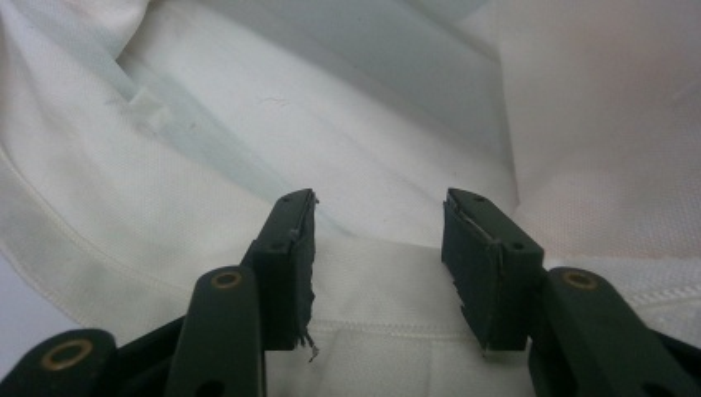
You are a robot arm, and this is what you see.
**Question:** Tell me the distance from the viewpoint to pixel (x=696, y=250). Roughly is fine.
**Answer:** Roughly 8 cm.

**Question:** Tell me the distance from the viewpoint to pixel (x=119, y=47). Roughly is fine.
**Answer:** Roughly 17 cm.

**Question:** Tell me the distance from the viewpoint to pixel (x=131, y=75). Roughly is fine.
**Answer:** Roughly 17 cm.

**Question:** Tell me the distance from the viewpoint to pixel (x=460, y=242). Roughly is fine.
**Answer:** Roughly 9 cm.

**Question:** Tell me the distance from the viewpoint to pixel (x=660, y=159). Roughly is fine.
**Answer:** Roughly 10 cm.

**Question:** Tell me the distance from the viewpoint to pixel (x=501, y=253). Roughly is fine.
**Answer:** Roughly 7 cm.

